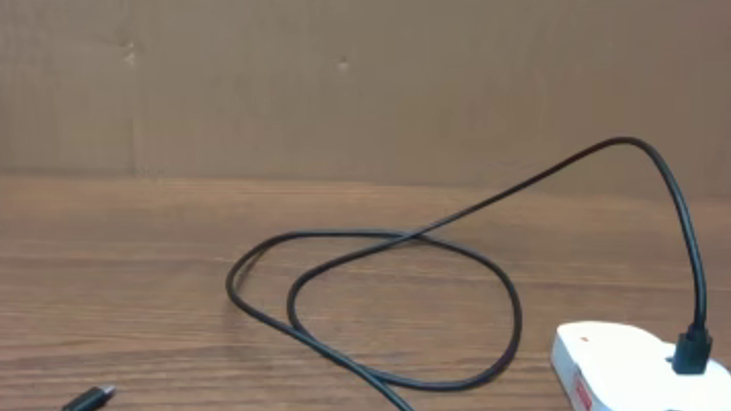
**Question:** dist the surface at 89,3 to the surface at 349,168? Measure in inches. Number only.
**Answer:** 10.8

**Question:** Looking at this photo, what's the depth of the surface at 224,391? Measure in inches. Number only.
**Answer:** 14.4

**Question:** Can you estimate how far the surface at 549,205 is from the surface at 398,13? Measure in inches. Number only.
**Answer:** 8.7

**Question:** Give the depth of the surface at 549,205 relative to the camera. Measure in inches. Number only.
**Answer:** 24.2

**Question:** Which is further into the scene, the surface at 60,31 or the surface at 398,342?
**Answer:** surface at 60,31

